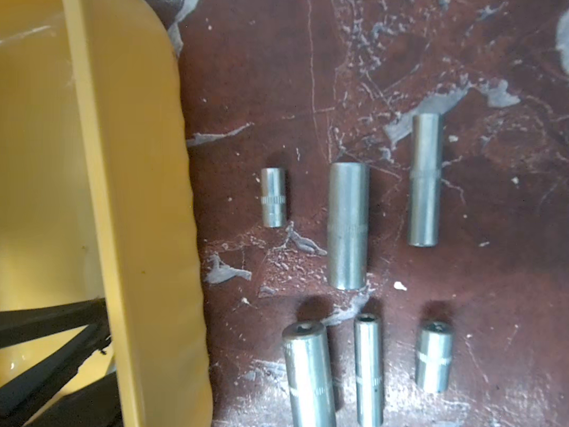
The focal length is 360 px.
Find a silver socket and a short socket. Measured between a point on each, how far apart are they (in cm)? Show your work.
Silver socket: pixel (304, 337), depth ≈ 15.3 cm
Short socket: pixel (272, 176), depth ≈ 15.5 cm
Offset across the image ≈ 6.6 cm
Depth offset = 15.5 − 15.3 = 0.2 cm
Straight-line distance = √(offset across the image² + depth offset²) = √(6.6² + 0.2²) = 6.6 cm
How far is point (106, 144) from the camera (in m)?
0.109
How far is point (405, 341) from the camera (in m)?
0.161
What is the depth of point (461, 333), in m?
0.154
